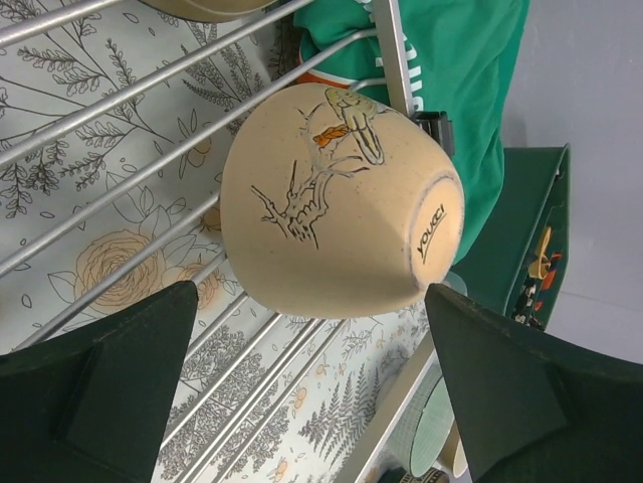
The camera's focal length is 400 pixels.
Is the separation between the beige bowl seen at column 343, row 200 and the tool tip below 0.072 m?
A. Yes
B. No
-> A
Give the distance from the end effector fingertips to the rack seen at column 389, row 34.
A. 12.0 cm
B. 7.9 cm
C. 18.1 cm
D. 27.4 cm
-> A
